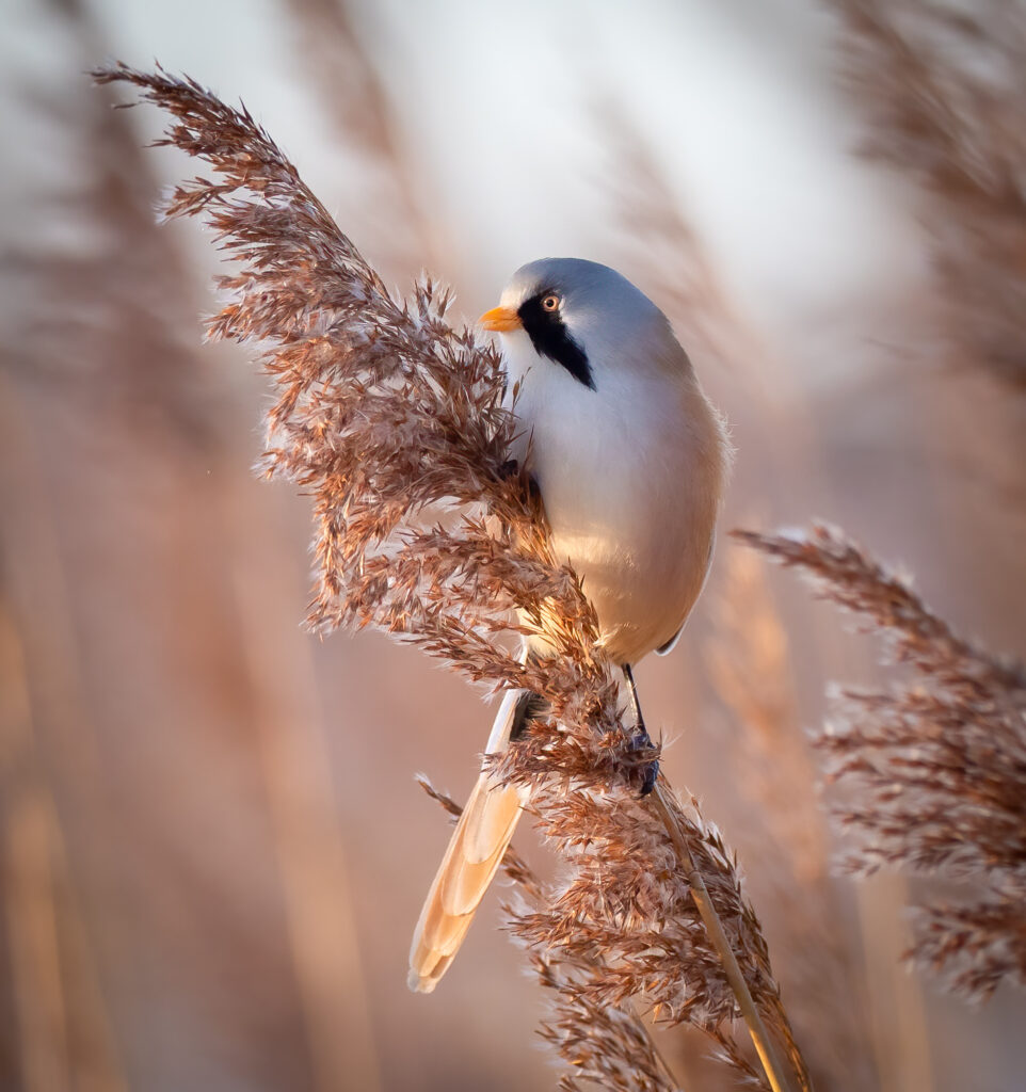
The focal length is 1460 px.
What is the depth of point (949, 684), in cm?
21.2
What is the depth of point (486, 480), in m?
0.260
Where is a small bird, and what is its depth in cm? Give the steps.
Position in the image: (599, 514)
Opposite edges: (431, 990), (638, 290)
Apparent size = sqrt((638 - 431)^2 + (990 - 290)^2) = 730 px
True size: about 14.2 cm
Distance = focal length * true size / apparent size = 1460 * 14.2 / 730 = 28.4 cm
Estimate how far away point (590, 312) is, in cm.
28.8
